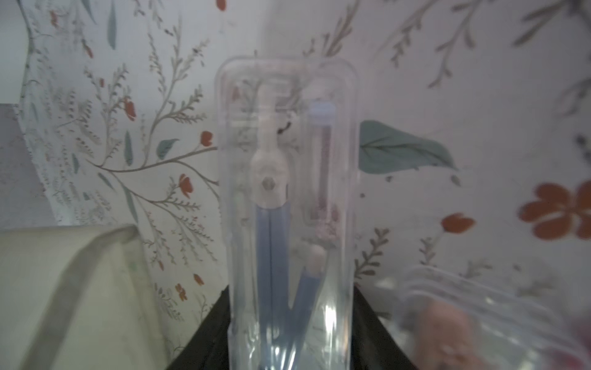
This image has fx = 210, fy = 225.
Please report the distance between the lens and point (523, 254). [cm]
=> 6.5 cm
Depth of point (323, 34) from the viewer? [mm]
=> 81 mm
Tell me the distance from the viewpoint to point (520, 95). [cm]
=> 5.8 cm
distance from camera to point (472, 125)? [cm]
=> 6.5 cm
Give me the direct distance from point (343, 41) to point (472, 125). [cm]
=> 5.1 cm
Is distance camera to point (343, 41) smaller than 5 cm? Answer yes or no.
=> no
